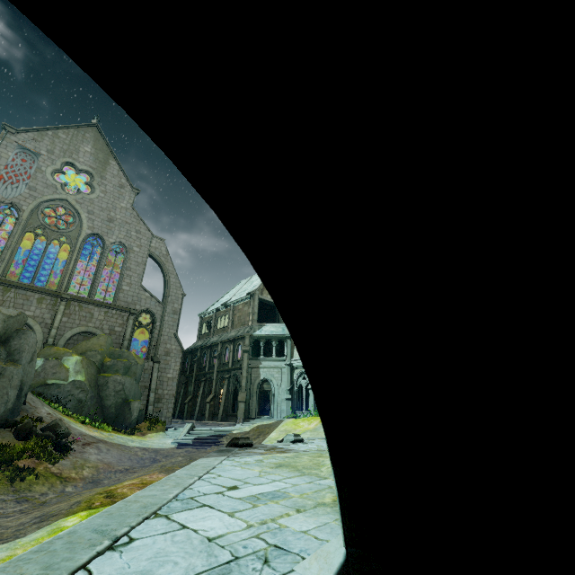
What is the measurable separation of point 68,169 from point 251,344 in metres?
30.4

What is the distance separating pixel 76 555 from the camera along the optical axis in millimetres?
2650

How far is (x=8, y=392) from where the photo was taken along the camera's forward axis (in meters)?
13.3

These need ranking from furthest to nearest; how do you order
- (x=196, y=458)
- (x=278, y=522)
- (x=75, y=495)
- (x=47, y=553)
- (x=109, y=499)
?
1. (x=196, y=458)
2. (x=75, y=495)
3. (x=109, y=499)
4. (x=278, y=522)
5. (x=47, y=553)

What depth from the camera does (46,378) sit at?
19.5m

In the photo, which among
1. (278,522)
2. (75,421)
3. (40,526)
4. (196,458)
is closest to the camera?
(278,522)

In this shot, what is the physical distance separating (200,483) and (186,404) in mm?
34029

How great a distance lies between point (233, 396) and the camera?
1230 inches

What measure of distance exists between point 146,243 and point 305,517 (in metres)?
34.2

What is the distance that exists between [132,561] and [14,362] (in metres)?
17.2

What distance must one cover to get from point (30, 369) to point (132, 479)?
9.72m

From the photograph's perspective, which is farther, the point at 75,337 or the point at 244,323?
the point at 244,323

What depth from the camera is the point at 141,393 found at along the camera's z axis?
2569 cm

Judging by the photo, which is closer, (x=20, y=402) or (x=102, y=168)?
(x=20, y=402)

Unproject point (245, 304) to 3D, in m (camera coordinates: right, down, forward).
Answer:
(-5.34, 2.12, 36.72)

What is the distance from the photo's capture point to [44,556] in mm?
2627

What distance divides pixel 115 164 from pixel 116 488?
3429cm

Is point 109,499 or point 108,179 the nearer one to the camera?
point 109,499

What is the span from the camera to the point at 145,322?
32750mm

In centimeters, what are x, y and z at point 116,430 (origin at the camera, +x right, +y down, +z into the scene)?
(-1241, 1039, 2084)

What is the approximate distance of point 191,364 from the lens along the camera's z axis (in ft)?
130

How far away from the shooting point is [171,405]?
29.7m

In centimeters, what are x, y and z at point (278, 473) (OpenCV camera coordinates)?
(-22, 426, 660)
